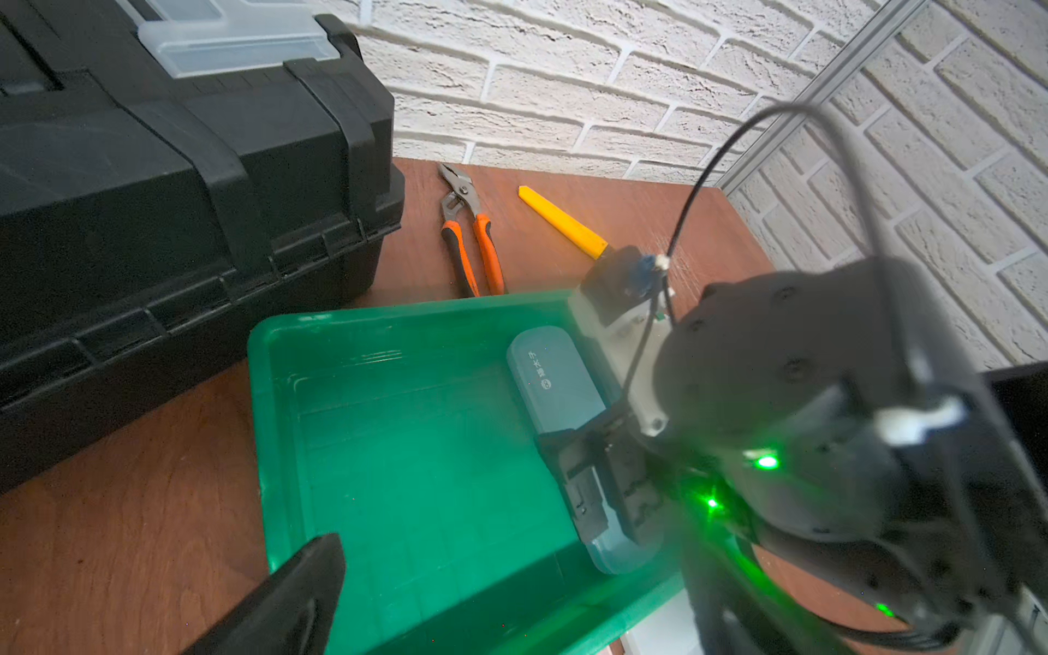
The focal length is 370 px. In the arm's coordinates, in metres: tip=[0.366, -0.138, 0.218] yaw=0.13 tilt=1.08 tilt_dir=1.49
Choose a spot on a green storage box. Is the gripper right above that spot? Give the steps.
Green storage box: at (398, 456)
Going straight down, the gripper lands at: (412, 572)
Error right in the picture ≈ -0.022 m
Error up in the picture ≈ 0.071 m
Picture right, in the arm's axes = (cos(yaw), sin(yaw)) = (cos(0.13), sin(0.13)) = (0.992, 0.130)
Picture up, in the arm's axes = (-sin(yaw), cos(yaw)) = (-0.130, 0.992)
Move = error right * picture right + error up * picture up = -0.022 * (0.992, 0.130) + 0.071 * (-0.130, 0.992) = (-0.031, 0.068) m
New position = tip + move = (0.366, -0.138) + (-0.031, 0.068) = (0.335, -0.070) m
Distance to move = sqrt((-0.031)^2 + 0.068^2) = 0.075 m
Lined up (within 0.02 m)? 0.075 >= 0.02, so no
